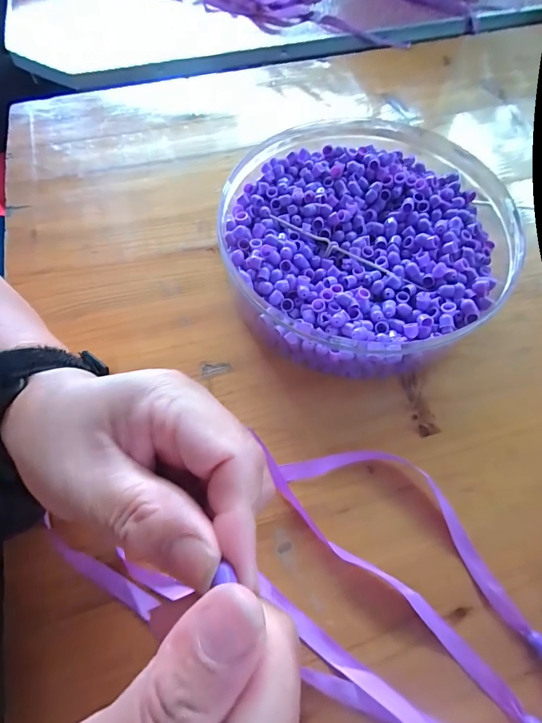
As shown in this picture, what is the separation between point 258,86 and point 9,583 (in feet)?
1.603

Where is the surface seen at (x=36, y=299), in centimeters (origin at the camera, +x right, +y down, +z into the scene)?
(-17.5, -4.7, 27.9)

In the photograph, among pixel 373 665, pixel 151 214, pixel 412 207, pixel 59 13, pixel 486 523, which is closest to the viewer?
pixel 373 665

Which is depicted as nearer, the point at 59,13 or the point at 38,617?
the point at 38,617

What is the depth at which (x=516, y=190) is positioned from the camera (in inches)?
13.14

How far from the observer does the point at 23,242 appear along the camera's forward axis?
309mm

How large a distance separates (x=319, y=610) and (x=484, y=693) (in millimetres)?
87

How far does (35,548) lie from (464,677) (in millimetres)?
235

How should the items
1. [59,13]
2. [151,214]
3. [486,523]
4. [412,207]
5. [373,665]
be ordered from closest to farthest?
[373,665], [486,523], [412,207], [151,214], [59,13]

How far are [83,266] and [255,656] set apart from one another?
292mm

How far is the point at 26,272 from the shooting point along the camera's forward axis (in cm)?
29.2

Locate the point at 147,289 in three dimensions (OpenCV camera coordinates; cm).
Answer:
(-9.5, -5.6, 28.9)

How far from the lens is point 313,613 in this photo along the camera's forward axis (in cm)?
20.0

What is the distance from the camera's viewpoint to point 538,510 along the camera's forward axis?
223 millimetres

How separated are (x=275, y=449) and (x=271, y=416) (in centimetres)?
2.1

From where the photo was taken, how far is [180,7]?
1.618ft

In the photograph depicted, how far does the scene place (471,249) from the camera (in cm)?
26.1

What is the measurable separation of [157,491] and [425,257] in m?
0.229

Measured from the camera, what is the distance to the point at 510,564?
0.695ft

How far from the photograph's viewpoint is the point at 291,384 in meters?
0.253

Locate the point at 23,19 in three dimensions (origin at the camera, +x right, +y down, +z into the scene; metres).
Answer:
(-0.355, -0.490, 0.536)

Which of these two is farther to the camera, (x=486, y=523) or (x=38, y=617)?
(x=486, y=523)

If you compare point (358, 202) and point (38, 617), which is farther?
point (358, 202)
